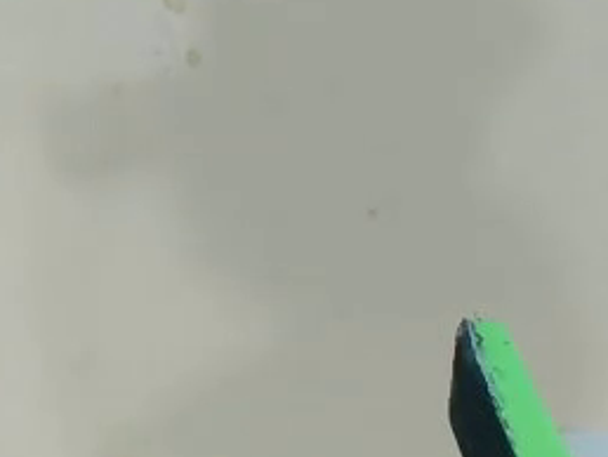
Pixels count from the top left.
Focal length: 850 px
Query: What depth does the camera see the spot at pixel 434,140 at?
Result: 12.6 in.
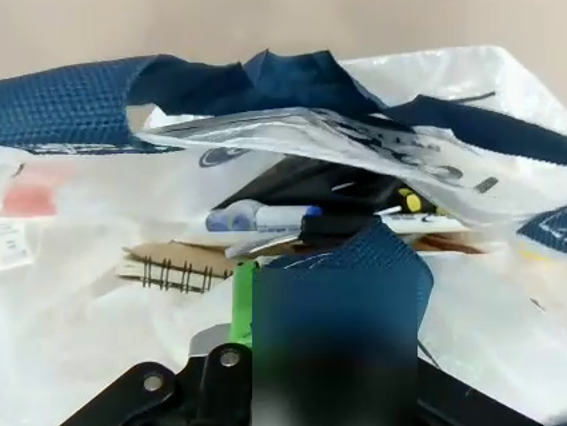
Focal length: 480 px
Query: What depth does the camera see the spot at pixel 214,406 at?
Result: 3.6 in.
